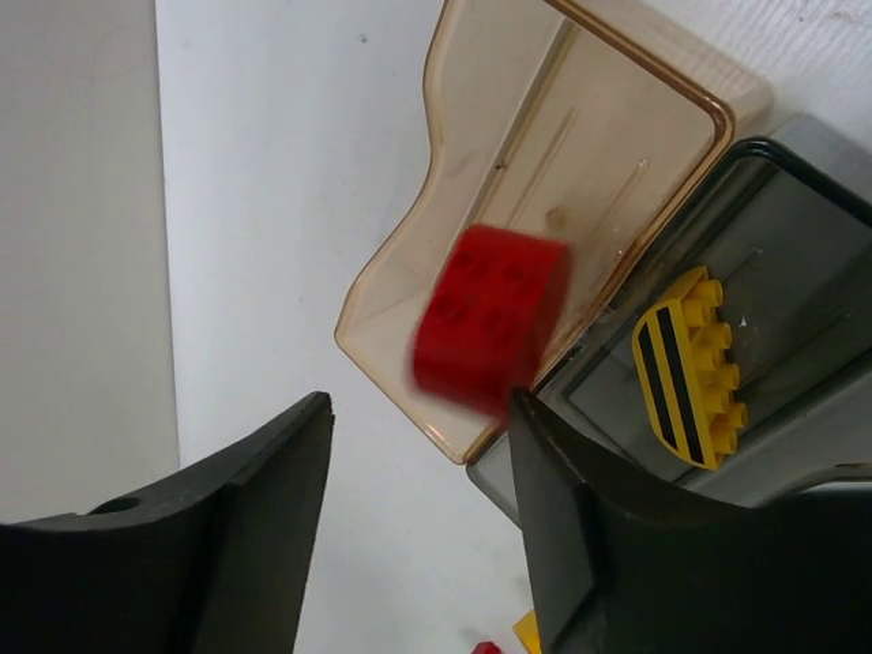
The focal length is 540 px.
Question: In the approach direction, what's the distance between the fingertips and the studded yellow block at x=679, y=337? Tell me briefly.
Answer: Around 2.7cm forward.

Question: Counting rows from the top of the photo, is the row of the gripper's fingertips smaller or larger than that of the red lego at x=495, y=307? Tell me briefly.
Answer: The row number is larger for the gripper's fingertips.

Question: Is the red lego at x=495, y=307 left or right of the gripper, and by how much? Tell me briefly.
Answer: Maybe 2.2cm to the right.

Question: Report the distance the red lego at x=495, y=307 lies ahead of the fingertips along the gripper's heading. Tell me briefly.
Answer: Looks like 2.6cm.

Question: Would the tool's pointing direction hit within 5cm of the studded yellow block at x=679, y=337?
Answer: Nope

